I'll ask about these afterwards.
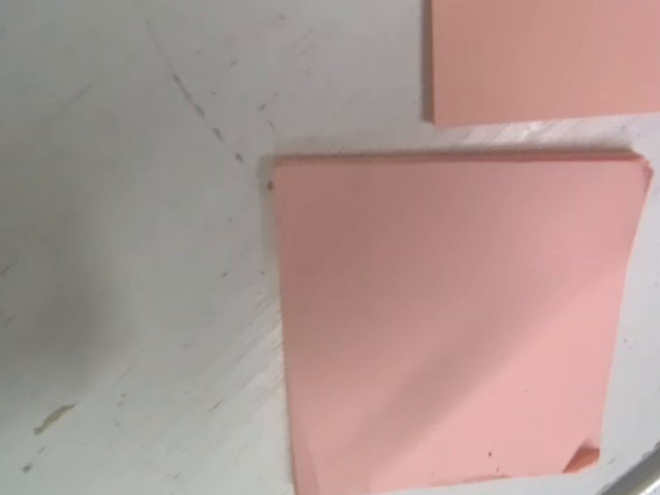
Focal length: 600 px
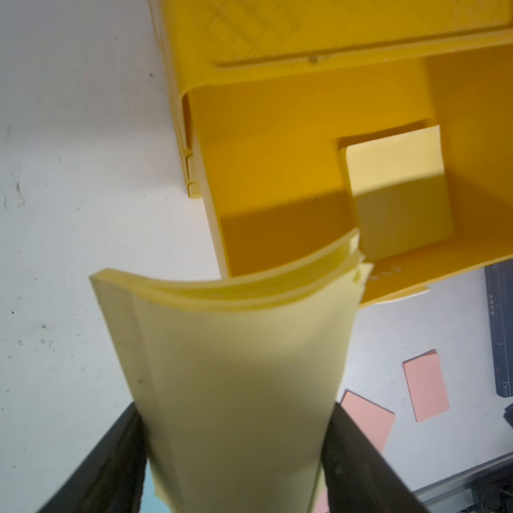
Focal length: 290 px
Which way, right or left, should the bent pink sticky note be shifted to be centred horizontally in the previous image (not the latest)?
Left
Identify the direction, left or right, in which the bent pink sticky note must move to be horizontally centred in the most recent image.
Left
